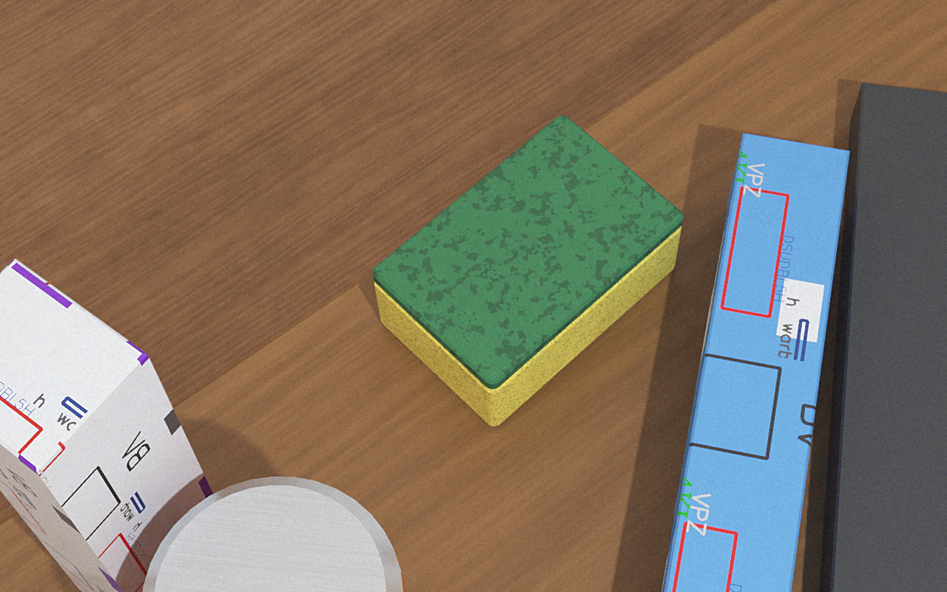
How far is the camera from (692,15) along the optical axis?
1.637 m

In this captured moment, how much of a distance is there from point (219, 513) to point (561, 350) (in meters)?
0.170

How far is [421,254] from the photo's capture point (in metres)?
0.537

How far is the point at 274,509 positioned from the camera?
0.405m

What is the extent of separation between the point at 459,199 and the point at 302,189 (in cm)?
101.8

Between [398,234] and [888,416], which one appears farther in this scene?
[398,234]

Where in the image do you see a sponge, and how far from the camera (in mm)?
(527, 268), 533 mm

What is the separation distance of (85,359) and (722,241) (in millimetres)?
257

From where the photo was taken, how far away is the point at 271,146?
1.574 meters

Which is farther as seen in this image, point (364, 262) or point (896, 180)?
point (364, 262)

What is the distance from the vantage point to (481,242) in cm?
53.8

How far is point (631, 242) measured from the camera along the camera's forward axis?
1.761ft

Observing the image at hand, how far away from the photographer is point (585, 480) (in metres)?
0.536

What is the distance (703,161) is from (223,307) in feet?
3.124

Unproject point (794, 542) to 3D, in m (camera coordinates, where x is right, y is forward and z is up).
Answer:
(0.096, 0.475, -0.074)

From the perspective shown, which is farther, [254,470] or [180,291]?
[180,291]

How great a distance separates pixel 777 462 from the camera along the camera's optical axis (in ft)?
1.600

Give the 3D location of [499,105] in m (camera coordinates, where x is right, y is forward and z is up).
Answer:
(0.026, 1.590, 0.191)
